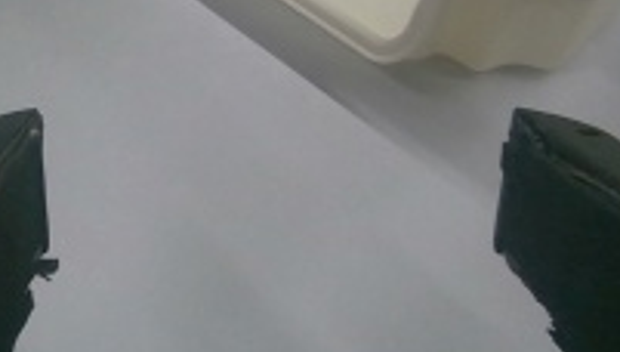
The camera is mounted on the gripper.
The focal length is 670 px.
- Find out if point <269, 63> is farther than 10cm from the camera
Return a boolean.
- true
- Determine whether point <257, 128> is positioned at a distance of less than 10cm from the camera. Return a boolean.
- false
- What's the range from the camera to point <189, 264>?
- around 19.4cm
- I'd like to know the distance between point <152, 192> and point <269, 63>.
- around 6.1cm
